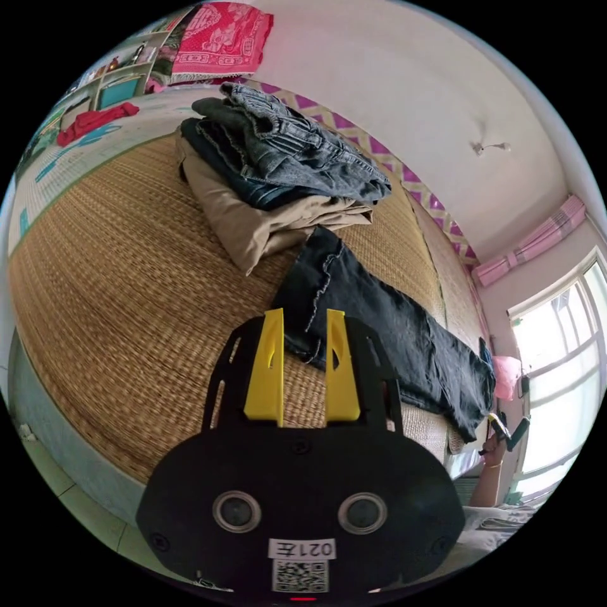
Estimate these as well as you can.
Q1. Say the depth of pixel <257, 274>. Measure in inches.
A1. Looks like 11.4 inches.

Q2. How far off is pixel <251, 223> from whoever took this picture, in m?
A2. It's 0.234 metres away.

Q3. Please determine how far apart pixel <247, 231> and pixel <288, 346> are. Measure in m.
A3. approx 0.175 metres

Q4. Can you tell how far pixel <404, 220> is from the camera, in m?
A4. I'd estimate 0.895 metres.

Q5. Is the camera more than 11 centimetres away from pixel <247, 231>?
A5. yes

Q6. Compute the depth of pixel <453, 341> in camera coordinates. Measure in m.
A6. 0.596 metres.

